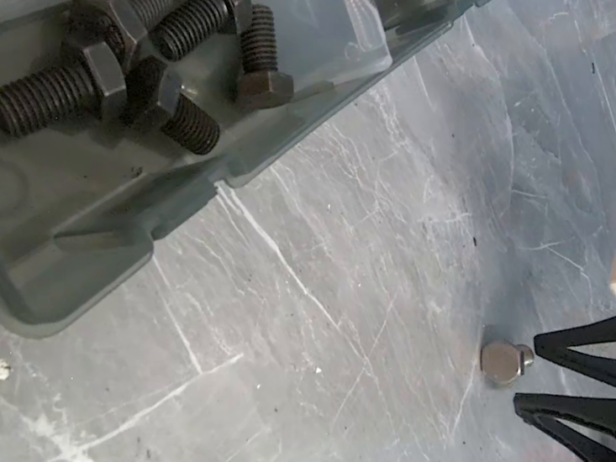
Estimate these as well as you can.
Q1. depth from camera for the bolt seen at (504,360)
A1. The range from the camera to the bolt seen at (504,360) is 36.3 cm.

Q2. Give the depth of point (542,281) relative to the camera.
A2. From the lens, point (542,281) is about 44.8 cm away.

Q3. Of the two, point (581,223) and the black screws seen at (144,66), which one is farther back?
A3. For point (581,223) versus the black screws seen at (144,66), the deeper object is point (581,223).

